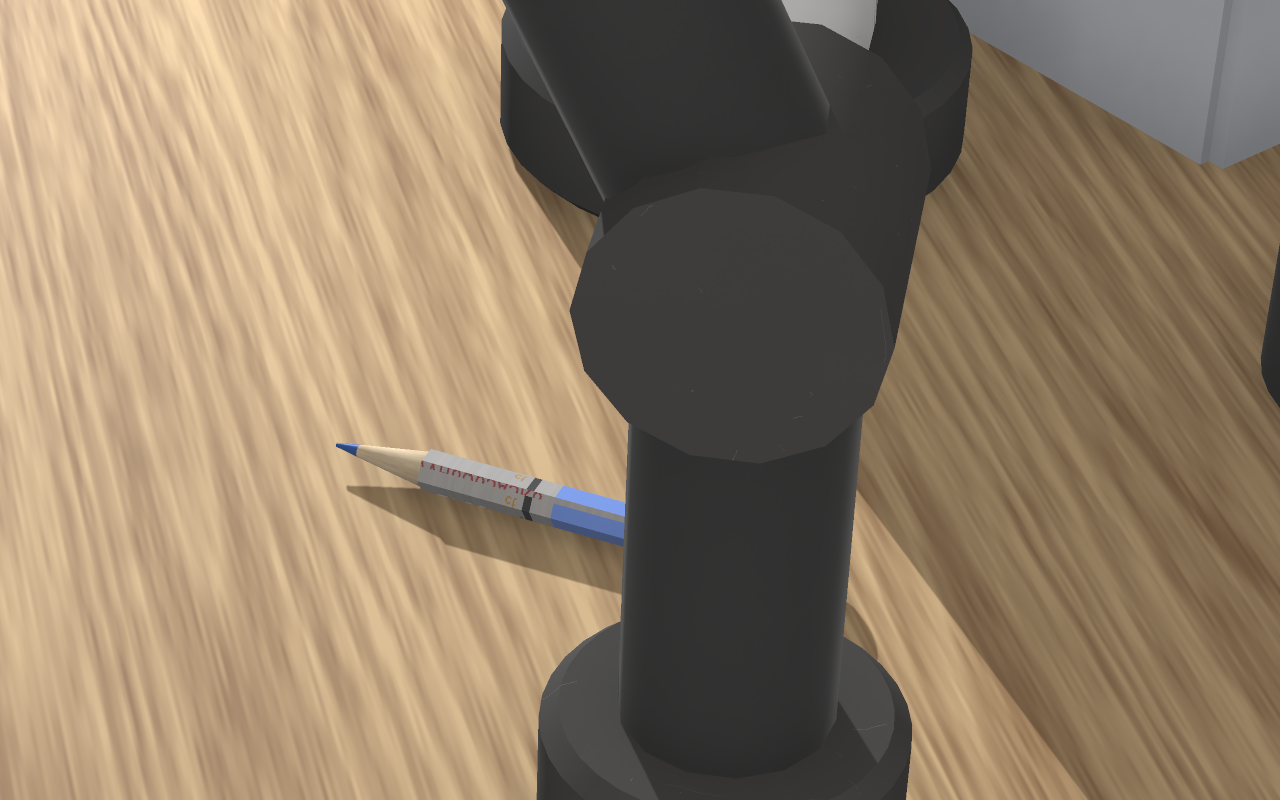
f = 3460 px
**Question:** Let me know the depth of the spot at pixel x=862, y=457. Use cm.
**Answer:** 85.9cm

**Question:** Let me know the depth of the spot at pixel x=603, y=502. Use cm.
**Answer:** 82.4cm

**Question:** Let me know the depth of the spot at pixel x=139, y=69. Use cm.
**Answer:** 100.5cm

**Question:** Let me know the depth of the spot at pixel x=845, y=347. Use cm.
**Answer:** 63.0cm

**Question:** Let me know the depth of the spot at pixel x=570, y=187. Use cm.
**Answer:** 94.3cm

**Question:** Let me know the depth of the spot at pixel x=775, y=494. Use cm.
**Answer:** 66.6cm

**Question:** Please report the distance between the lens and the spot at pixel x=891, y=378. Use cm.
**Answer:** 88.8cm

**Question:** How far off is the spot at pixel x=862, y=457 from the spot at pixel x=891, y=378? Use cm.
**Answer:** 3.6cm

